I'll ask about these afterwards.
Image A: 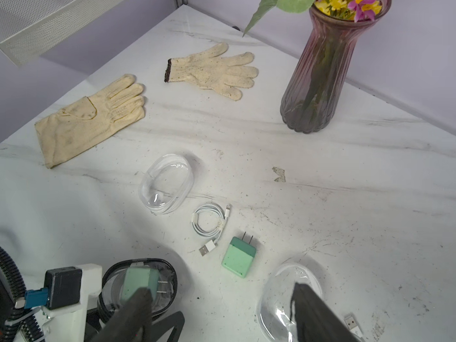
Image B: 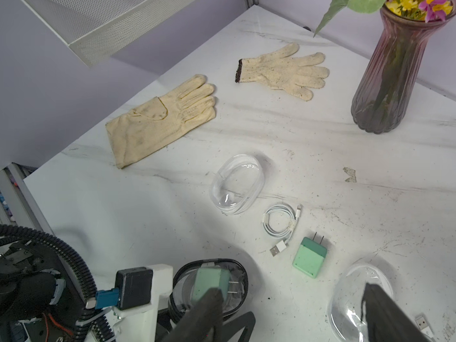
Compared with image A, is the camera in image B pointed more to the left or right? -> left
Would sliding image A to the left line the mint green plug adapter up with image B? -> no
